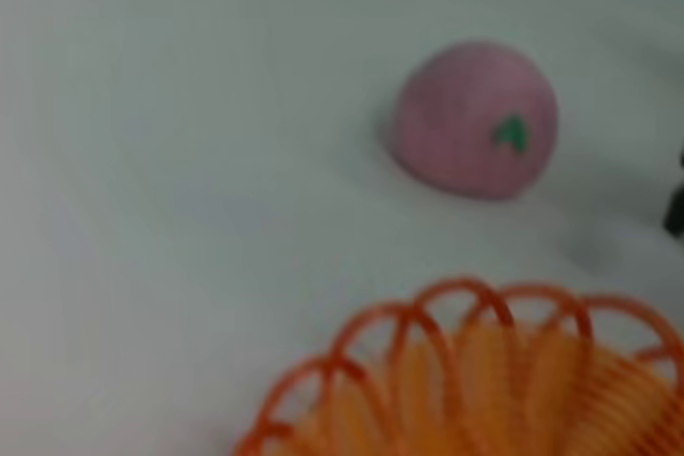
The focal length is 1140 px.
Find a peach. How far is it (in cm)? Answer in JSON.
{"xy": [476, 119], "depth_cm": 41.9}
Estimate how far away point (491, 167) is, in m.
0.43
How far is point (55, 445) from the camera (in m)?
0.29
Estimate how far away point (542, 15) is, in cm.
62.1
